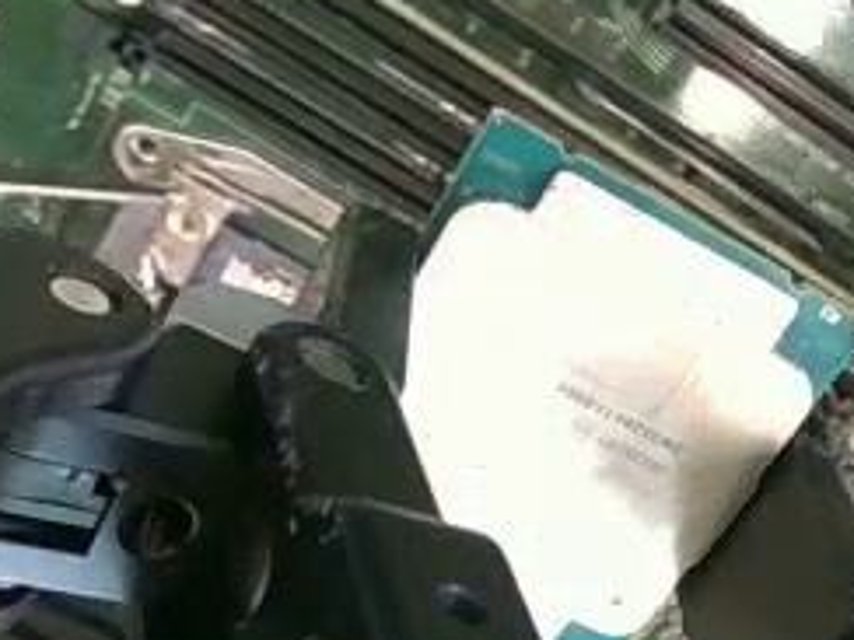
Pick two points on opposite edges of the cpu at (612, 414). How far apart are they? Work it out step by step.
Physical size ≈ 4.2 cm
Edges: (418, 266), (735, 508)
Size in pixels = √((735 - 418)² + (508 - 266)²) = 399 px
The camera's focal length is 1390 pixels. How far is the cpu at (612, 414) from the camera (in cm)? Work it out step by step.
Distance = focal length × physical size / size in pixels = 1390 × 4.2 / 399 = 14.6 cm
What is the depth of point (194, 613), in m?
0.107
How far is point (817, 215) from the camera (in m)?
0.240
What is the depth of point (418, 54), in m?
0.226
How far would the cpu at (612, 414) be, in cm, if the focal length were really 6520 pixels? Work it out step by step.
Distance = focal length × physical size / size in pixels = 6520 × 4.2 / 399 = 68.6 cm
